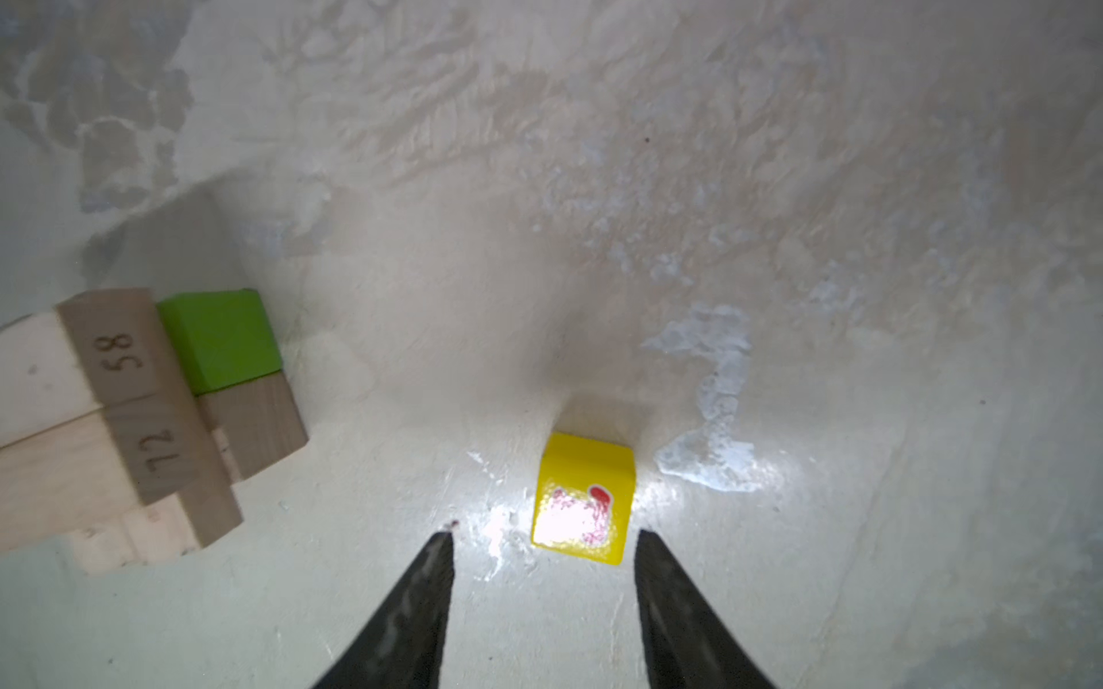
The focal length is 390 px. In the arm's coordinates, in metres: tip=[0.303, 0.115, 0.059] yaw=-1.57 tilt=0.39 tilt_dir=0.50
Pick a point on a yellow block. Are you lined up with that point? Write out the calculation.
Yellow block: pixel (587, 469)
Spot straight below the gripper: (556, 506)
Error right in the image: about 0.009 m
Error up in the image: about 0.010 m
Image right, in the arm's axes = (cos(yaw), sin(yaw)) = (cos(-1.57), sin(-1.57)) = (0.001, -1.000)
Image up, in the arm's axes = (-sin(yaw), cos(yaw)) = (1.000, 0.001)
Move = error right * image right + error up * image up = 0.009 * (0.001, -1.000) + 0.010 * (1.000, 0.001) = (0.010, -0.009) m
Target = tip + move = (0.303, 0.115) + (0.010, -0.009) = (0.313, 0.106) m
Distance to move = sqrt(0.010^2 + (-0.009)^2) = 0.013 m
Lined up (within 0.02 m)? 0.013 < 0.02, so yes
